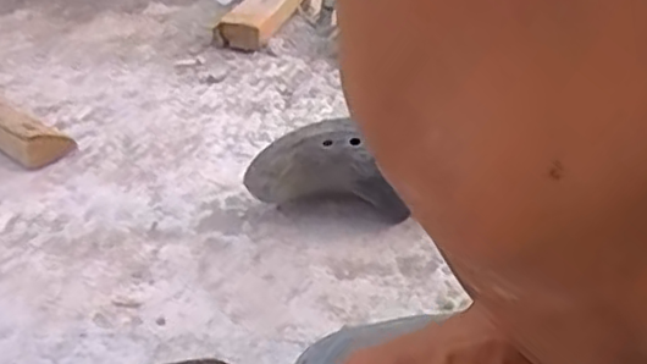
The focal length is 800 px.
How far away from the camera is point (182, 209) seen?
2.420 ft

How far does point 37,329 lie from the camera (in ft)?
1.98

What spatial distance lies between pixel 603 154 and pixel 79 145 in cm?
77.4

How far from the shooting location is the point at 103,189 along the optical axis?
775 mm

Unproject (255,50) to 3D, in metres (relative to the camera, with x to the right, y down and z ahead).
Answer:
(-0.086, -0.171, 1.072)

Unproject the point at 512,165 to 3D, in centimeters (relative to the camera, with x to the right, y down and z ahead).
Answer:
(3.1, -0.3, 12.9)

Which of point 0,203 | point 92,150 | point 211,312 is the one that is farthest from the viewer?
point 92,150

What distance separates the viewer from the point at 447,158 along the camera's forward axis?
13.8 cm

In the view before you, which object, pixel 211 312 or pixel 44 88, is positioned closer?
pixel 211 312

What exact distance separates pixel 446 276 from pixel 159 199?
0.910ft

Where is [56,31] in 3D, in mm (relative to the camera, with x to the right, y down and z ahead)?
(-359, -203, 1133)

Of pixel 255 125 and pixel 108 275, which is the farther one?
pixel 255 125

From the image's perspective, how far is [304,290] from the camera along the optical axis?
641 mm

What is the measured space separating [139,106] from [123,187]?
163mm

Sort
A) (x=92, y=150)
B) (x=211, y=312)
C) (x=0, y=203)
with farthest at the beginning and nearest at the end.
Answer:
(x=92, y=150), (x=0, y=203), (x=211, y=312)

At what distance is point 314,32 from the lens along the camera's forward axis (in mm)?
1144

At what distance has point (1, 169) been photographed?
0.80 meters

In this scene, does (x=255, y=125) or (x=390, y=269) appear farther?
(x=255, y=125)

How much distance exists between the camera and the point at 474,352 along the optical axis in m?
0.33

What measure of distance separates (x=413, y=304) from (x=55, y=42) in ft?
2.27

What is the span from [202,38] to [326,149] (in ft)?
1.67

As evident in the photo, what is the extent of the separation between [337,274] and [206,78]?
41.6 centimetres

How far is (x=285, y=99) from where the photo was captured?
0.95 metres
